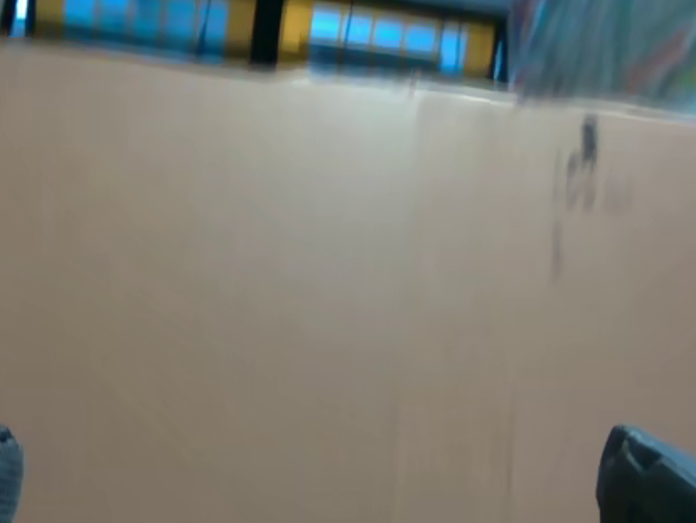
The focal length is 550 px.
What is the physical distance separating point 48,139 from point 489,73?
2.826 metres

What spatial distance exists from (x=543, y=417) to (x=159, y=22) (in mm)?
2602

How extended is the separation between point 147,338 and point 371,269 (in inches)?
11.47

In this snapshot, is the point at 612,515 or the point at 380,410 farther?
the point at 380,410

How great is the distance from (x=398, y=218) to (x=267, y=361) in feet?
0.811

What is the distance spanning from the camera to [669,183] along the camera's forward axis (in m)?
0.775

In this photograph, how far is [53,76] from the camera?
708 millimetres

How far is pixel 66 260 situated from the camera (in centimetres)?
66.3

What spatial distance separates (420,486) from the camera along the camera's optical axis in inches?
25.88

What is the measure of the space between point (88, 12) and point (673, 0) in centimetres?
257.7

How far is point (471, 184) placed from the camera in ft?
2.420

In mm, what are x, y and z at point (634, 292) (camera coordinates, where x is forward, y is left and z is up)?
(738, -370, -41)

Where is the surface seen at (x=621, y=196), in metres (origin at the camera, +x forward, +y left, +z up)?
(0.762, -0.364, 0.087)

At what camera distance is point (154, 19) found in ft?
8.483

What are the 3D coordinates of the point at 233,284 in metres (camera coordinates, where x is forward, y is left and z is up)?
(0.678, 0.144, -0.029)

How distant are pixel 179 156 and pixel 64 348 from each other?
0.281 meters

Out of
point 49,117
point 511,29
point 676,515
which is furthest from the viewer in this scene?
point 511,29

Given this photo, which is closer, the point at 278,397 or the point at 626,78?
the point at 278,397

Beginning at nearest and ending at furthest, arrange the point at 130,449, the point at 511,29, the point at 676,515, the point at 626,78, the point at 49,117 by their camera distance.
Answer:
the point at 676,515
the point at 130,449
the point at 49,117
the point at 626,78
the point at 511,29

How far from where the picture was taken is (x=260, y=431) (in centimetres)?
64.8

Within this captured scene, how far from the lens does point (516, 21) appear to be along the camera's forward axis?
10.895 ft

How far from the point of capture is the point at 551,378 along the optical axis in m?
0.703

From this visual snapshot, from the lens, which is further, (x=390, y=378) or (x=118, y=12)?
(x=118, y=12)
